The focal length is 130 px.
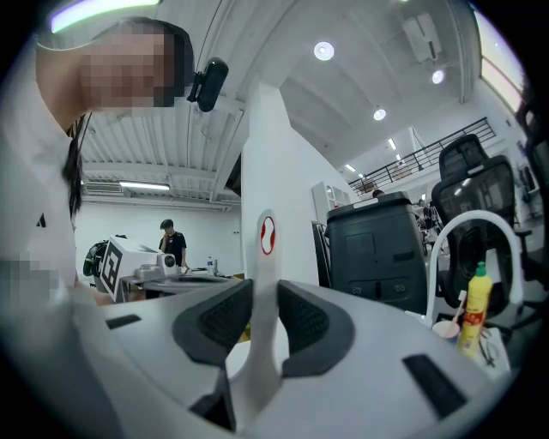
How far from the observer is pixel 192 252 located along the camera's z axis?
129.80 inches

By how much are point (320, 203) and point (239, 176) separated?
1798mm

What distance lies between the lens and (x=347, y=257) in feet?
2.11

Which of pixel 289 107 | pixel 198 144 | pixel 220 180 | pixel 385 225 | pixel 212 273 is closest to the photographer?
pixel 385 225

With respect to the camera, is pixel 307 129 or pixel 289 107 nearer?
pixel 289 107

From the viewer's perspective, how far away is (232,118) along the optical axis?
4.953 feet

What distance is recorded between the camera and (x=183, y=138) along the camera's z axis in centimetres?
165.8

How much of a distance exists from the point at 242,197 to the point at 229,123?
3.661ft

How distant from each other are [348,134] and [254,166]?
619.4 centimetres

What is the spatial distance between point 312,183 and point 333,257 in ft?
6.28

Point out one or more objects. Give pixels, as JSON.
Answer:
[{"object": "handle", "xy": [263, 257]}]

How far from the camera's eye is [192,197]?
3608 millimetres

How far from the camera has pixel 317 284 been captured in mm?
567

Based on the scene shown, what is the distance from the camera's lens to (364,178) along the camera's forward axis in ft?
16.38

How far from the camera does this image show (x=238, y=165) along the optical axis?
2.51 meters

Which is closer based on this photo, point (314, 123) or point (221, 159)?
point (221, 159)

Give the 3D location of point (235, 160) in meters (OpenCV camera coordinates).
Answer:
(-0.583, -0.999, 2.106)

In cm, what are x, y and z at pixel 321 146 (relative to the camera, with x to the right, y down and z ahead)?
(239.0, -332.2, 528.6)
